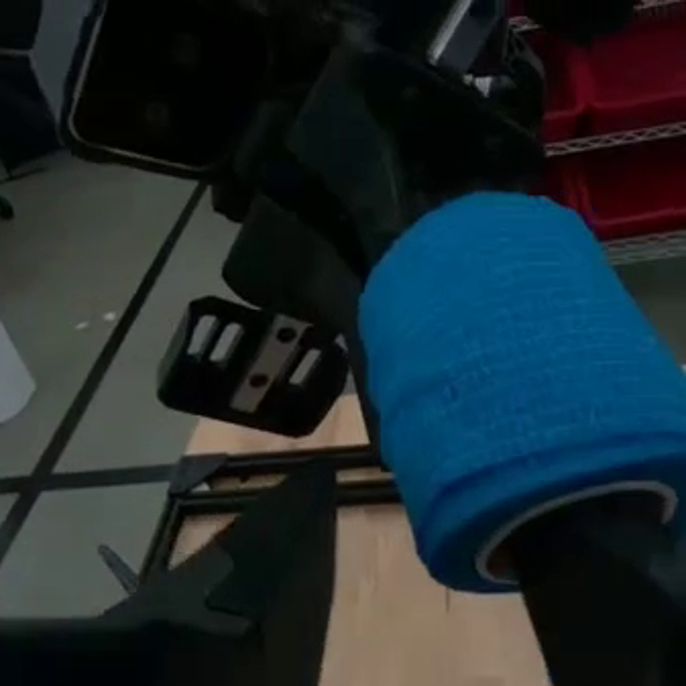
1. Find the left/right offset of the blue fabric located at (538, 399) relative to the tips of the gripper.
Right 0.4 inches.
